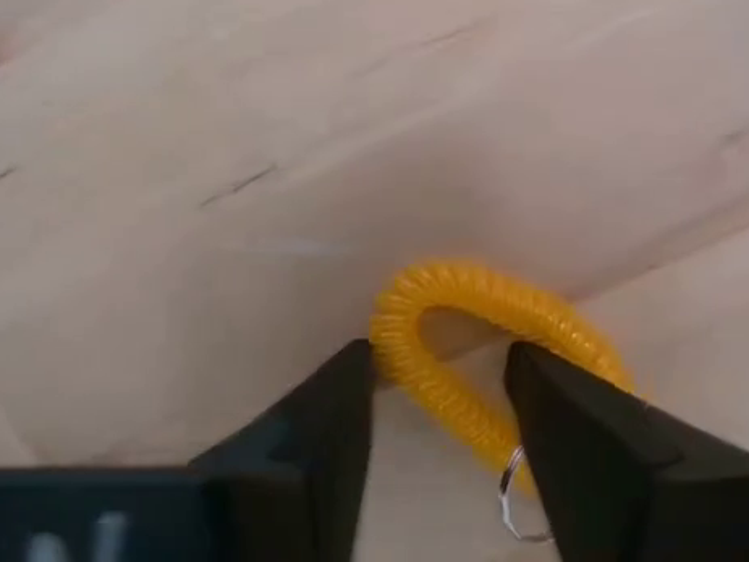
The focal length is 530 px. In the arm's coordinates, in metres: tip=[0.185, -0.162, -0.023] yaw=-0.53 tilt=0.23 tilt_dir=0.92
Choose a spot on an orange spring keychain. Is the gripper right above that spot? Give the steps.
Orange spring keychain: pixel (484, 344)
Spot straight below the gripper: (447, 367)
Offset right in the picture: about 0.007 m
Offset up in the picture: about 0.005 m
Picture right, in the arm's axes = (cos(yaw), sin(yaw)) = (cos(-0.53), sin(-0.53)) = (0.863, -0.506)
Picture up, in the arm's axes = (-sin(yaw), cos(yaw)) = (0.506, 0.863)
Move = offset right * picture right + offset up * picture up = 0.007 * (0.863, -0.506) + 0.005 * (0.506, 0.863) = (0.009, 0.001) m
Target = tip + move = (0.185, -0.162) + (0.009, 0.001) = (0.194, -0.161) m
Distance to move = sqrt(0.009^2 + 0.001^2) = 0.009 m
Lined up (within 0.02 m)? 0.009 < 0.02, so yes
